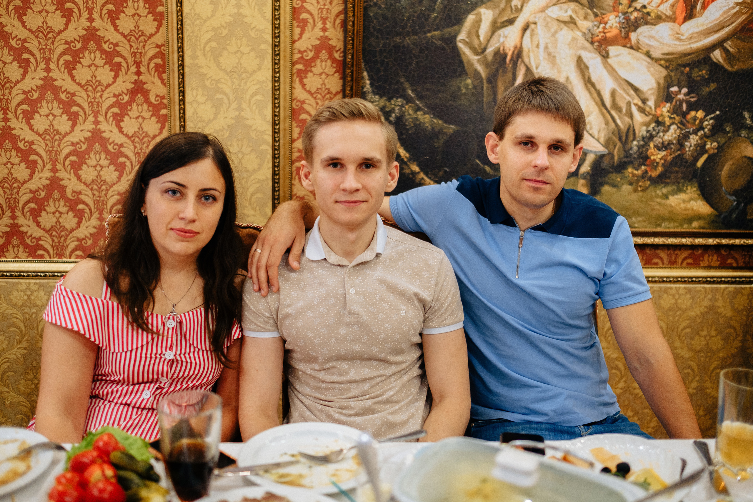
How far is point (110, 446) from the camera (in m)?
1.113
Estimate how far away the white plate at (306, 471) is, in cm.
119.7
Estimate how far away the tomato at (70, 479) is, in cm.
104.0
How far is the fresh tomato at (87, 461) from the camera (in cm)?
108.5
